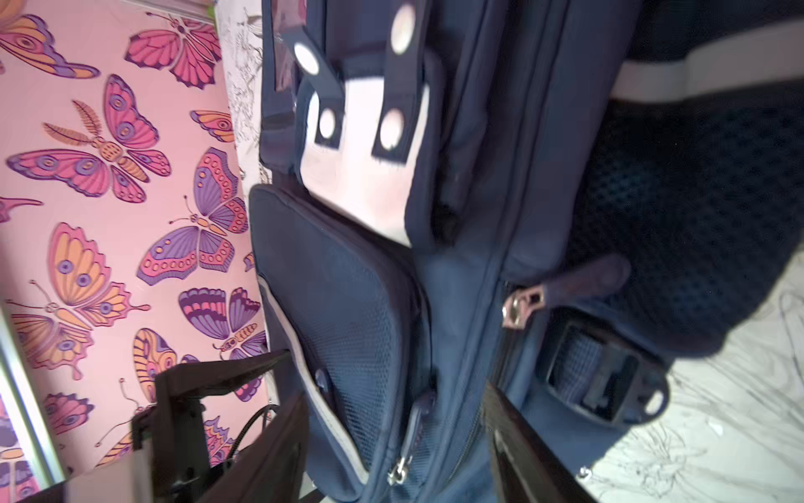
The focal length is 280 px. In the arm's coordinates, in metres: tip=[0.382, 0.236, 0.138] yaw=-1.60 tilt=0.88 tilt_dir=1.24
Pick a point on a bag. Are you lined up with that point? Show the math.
Bag: pixel (456, 264)
Spot straight below the gripper: (451, 364)
Offset right in the image ≈ -0.001 m
Offset up in the image ≈ 0.039 m
Image right, in the arm's axes = (cos(yaw), sin(yaw)) = (cos(-1.60), sin(-1.60)) = (-0.029, -1.000)
Image up, in the arm's axes = (-sin(yaw), cos(yaw)) = (1.000, -0.029)
Move = offset right · image right + offset up · image up = -0.001 · (-0.029, -1.000) + 0.039 · (1.000, -0.029) = (0.039, 0.000) m
Goal = tip + move = (0.382, 0.236) + (0.039, 0.000) = (0.421, 0.236) m
Length of the move = √(0.039² + 0.000²) = 0.039 m
Lined up (within 0.02 m)? 0.039 ≥ 0.02, so no
